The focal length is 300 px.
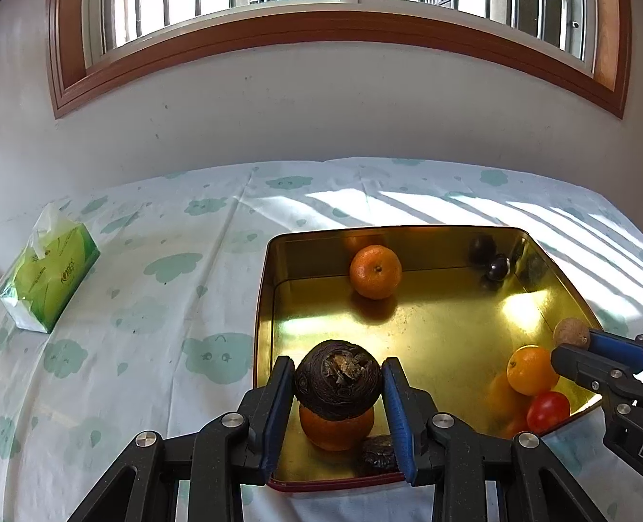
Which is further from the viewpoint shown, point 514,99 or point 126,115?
point 126,115

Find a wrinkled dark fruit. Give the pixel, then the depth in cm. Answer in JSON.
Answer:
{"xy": [378, 452], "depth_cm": 11.4}

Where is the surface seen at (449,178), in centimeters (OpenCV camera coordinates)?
(20.6, -13.9, 43.3)

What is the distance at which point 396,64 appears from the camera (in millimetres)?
477

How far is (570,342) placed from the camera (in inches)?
4.60

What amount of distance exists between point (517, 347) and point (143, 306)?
0.328 metres

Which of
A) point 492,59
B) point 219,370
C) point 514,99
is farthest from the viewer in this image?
point 514,99

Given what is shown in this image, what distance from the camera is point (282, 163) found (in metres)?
0.475

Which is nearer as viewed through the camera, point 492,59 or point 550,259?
point 550,259

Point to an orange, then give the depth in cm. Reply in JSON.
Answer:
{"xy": [335, 430], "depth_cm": 12.9}

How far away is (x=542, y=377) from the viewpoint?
13.9 cm

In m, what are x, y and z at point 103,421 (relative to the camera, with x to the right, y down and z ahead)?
(-0.165, 0.113, 0.149)

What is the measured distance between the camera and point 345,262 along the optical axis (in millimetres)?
247

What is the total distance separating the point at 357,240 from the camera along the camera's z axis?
0.235 metres

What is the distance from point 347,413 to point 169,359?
0.519ft

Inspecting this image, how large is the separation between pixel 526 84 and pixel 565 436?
68.9 centimetres

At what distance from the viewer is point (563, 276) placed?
0.592 ft

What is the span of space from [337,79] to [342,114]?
0.075 m

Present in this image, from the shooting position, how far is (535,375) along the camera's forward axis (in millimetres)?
141

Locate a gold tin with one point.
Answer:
(262, 326)
